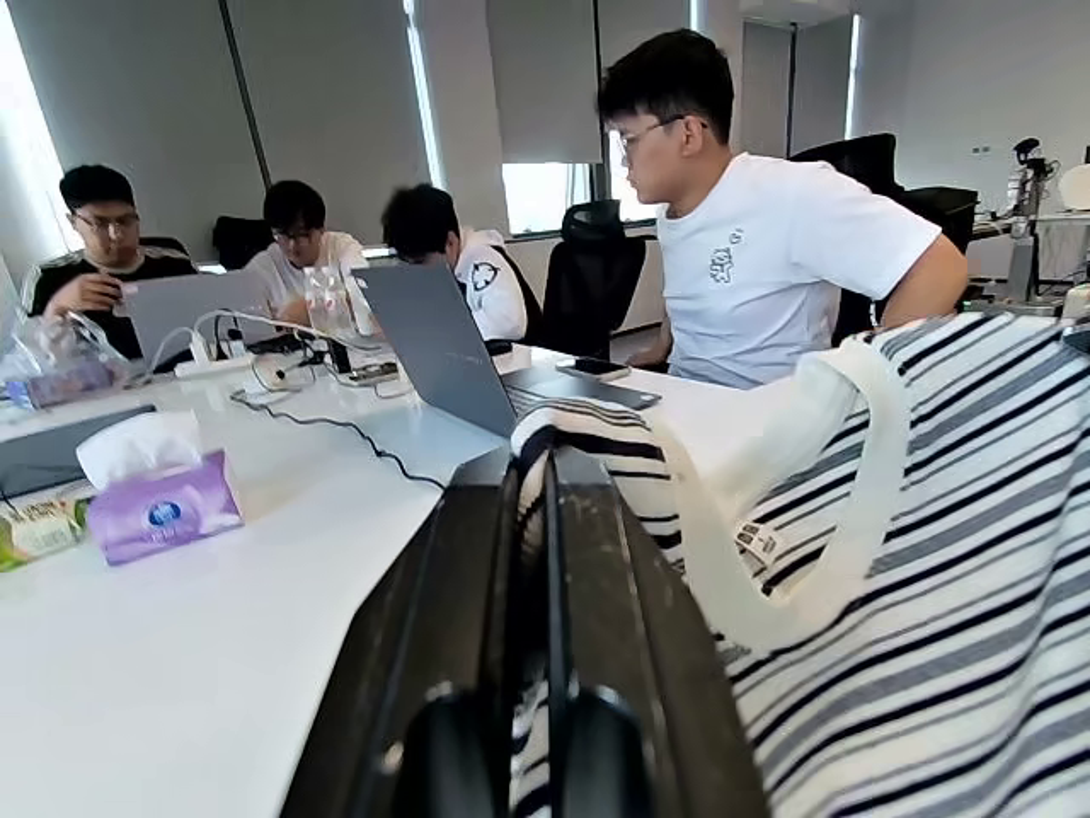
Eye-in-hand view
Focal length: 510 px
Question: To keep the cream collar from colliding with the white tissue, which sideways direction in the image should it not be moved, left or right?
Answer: Left

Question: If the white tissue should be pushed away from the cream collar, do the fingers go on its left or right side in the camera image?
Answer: Right

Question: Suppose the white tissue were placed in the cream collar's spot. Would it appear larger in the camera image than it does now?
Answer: Yes

